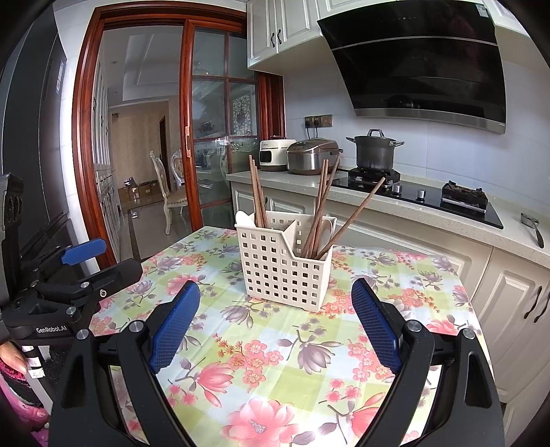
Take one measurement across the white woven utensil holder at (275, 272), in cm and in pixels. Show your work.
Real size ≈ 16.1 cm
Opposite edges: (278, 302), (286, 213)
Apparent size = √((286 − 278)² + (302 − 213)²) = 89 px
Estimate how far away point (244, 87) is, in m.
1.48
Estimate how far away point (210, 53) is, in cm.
119.0
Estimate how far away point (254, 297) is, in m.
0.38
